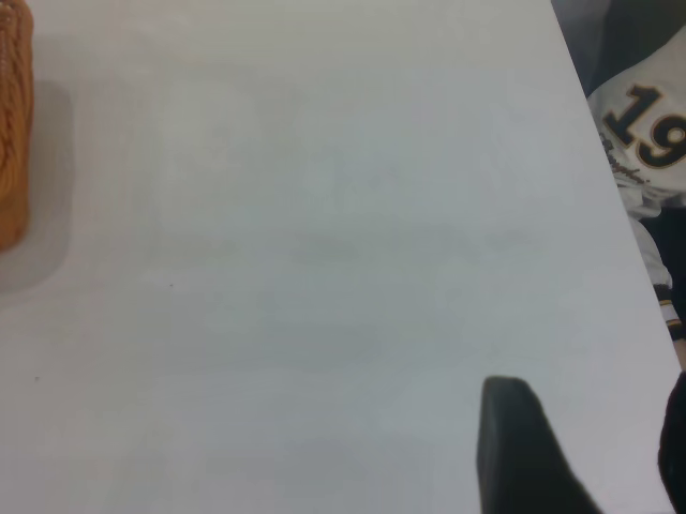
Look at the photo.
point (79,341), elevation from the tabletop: 0 cm
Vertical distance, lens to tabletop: 42 cm
